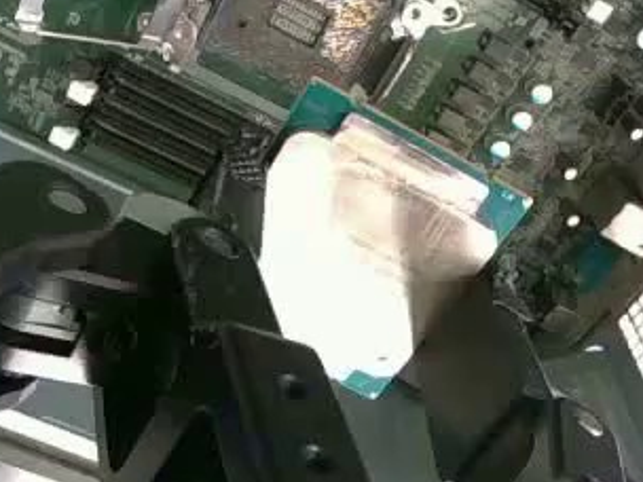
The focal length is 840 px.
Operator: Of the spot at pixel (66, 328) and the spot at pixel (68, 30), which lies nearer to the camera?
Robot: the spot at pixel (66, 328)
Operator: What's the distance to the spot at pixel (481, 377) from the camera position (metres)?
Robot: 0.134 m
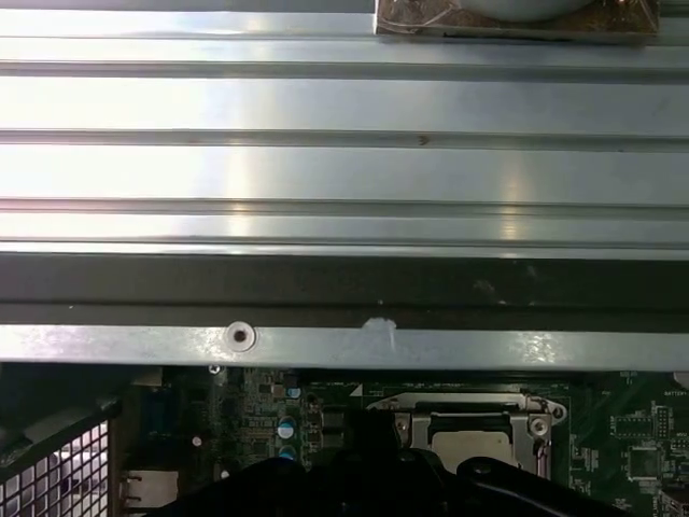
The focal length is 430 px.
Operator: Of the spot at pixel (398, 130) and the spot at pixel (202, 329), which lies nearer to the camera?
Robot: the spot at pixel (202, 329)
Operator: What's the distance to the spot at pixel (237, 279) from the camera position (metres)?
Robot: 0.069 m
